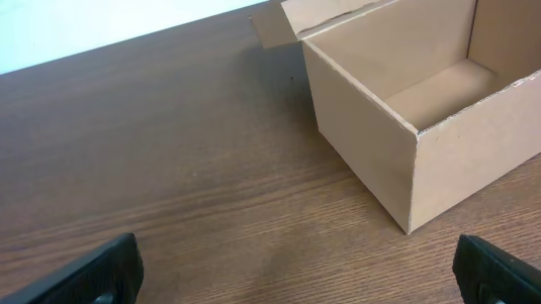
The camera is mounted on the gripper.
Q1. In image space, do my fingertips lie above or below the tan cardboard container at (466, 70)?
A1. below

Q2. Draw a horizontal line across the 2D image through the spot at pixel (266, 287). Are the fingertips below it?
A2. no

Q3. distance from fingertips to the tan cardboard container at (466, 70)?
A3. 33.2 cm

